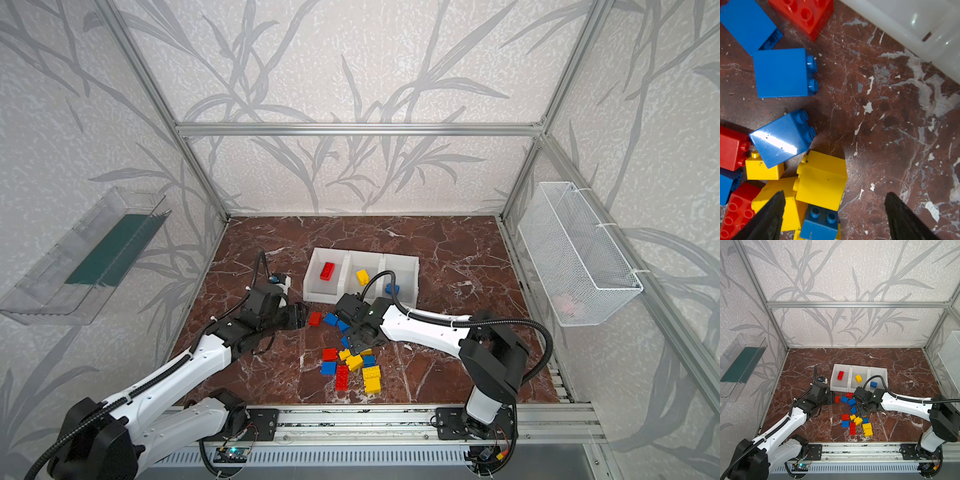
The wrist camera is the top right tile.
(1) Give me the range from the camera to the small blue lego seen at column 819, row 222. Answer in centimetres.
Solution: about 12.4 cm
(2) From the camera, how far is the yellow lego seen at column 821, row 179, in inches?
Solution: about 4.5 in
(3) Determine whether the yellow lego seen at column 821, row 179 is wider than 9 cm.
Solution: no
